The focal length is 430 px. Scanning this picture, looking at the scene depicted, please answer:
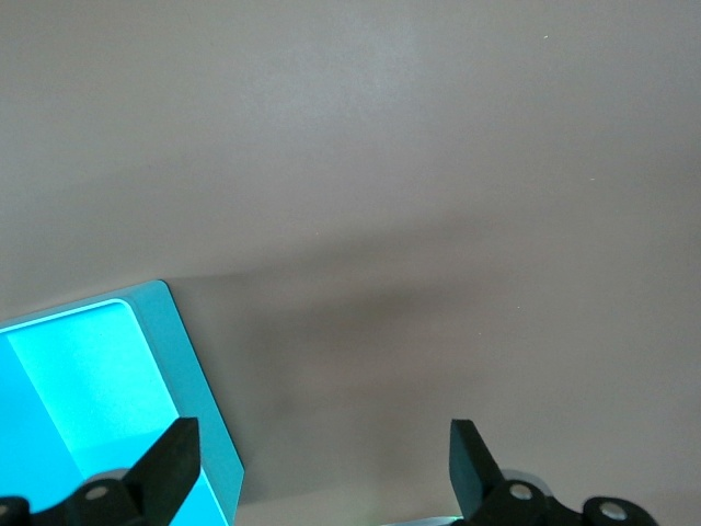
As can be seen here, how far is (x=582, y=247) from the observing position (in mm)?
509

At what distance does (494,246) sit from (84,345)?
0.528 m

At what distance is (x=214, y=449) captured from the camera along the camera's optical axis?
20.44 inches

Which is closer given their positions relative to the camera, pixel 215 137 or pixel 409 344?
pixel 215 137

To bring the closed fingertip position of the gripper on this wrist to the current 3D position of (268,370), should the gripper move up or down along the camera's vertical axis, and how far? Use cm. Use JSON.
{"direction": "down", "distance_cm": 7.2}

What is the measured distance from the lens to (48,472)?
0.557 metres

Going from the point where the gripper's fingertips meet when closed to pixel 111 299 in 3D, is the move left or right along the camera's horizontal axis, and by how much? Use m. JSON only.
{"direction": "left", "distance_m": 0.237}

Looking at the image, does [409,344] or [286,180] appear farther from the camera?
[409,344]

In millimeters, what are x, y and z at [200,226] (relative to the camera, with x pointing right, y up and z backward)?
(-181, 49, -501)

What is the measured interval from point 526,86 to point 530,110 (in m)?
0.026

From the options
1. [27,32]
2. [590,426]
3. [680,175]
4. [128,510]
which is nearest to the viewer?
[128,510]

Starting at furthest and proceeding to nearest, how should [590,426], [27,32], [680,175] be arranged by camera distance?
[590,426] → [680,175] → [27,32]

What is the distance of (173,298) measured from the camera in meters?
0.526

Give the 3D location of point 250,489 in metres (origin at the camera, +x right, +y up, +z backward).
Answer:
(-0.148, -0.317, -0.604)

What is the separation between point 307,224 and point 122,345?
28.7cm

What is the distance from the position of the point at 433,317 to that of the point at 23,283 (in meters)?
0.510

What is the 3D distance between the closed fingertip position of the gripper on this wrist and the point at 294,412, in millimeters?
432

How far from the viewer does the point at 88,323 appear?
0.530 metres

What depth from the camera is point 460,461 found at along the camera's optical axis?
0.134 metres

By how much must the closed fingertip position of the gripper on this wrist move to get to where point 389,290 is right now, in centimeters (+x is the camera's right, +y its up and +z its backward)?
(5.4, 3.4, -35.9)

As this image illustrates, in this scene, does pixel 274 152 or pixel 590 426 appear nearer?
pixel 274 152

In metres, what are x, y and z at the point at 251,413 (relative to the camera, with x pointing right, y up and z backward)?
(-0.138, -0.196, -0.570)

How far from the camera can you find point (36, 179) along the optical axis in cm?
48.6

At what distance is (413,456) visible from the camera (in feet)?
1.931

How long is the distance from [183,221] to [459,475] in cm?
44.9

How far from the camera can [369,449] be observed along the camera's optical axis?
586 mm

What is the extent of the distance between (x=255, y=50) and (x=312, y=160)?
0.420 ft
